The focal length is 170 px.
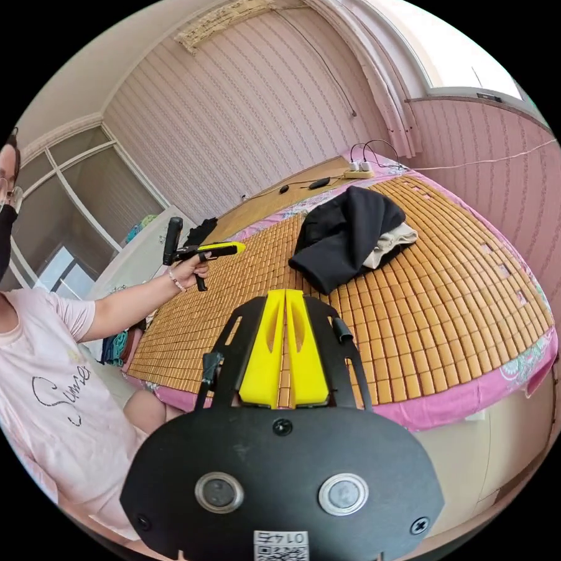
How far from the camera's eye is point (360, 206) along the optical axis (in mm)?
369

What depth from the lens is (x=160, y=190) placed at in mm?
1656

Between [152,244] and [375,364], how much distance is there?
1962 mm

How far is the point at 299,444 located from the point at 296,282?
1.429 ft

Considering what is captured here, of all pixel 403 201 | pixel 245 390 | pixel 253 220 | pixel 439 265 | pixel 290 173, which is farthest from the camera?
pixel 290 173

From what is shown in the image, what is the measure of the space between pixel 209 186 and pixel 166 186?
58.8cm

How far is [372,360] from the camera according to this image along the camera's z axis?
0.242 m

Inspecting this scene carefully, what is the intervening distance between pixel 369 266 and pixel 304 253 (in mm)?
140

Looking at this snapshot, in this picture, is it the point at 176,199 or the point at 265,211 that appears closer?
the point at 265,211

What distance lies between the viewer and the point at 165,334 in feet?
2.313

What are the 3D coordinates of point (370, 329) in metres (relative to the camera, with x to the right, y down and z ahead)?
(0.161, 0.087, 0.279)

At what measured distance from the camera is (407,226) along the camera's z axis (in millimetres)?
340

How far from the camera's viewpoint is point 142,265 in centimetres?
133.2

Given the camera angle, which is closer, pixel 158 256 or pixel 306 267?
pixel 306 267

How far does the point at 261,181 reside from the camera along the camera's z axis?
1.574 m

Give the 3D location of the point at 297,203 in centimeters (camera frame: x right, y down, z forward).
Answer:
(9.2, -42.7, 90.9)

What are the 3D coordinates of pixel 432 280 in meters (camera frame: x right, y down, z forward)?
(0.300, -0.005, 0.266)

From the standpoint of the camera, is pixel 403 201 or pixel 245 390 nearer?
pixel 245 390

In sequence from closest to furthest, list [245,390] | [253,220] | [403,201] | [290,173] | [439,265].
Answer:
[245,390] → [439,265] → [403,201] → [253,220] → [290,173]

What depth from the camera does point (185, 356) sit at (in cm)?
51.6

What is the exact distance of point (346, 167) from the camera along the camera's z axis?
3.125ft

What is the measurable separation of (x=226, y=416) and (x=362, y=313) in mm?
318

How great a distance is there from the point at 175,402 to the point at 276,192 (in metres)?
1.447
